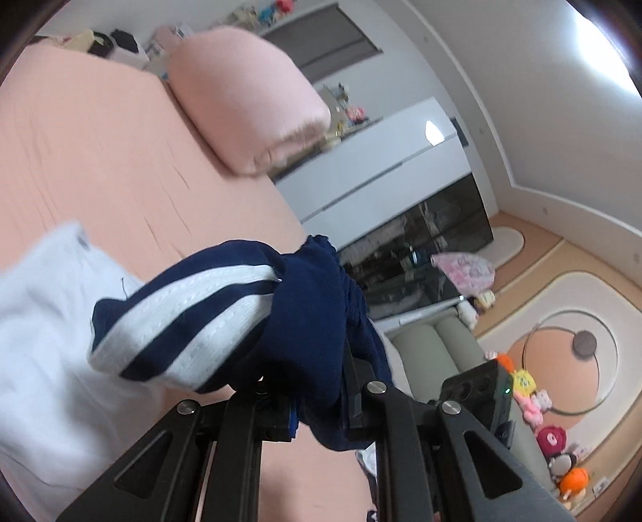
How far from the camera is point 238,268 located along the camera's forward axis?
0.316 feet

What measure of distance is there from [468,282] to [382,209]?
3.101ft

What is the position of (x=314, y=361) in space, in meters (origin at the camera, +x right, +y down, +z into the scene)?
(-0.001, 0.030, 0.084)

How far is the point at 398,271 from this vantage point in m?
2.307

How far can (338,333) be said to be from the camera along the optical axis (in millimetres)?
92

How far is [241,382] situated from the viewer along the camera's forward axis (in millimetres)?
86

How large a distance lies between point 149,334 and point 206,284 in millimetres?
28

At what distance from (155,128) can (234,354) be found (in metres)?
0.636

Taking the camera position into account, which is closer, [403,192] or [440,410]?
[440,410]

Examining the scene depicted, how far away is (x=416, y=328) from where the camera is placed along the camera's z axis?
172.3cm

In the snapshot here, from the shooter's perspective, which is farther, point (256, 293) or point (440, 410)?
point (256, 293)

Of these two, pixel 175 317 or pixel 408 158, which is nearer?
pixel 175 317

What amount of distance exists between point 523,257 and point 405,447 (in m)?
2.487

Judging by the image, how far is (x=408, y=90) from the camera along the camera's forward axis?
1838mm

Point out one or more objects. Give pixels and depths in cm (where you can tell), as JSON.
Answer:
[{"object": "navy shorts", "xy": [321, 305], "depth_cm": 9.5}, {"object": "pink bed", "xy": [100, 161]}, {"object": "white garment", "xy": [44, 321]}, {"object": "pink pillow", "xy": [245, 96], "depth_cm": 56.8}]

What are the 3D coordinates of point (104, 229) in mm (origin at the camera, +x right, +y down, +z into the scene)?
(-279, -61, 239)

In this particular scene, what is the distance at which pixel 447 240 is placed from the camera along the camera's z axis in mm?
2156

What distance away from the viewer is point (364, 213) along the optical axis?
2035 mm
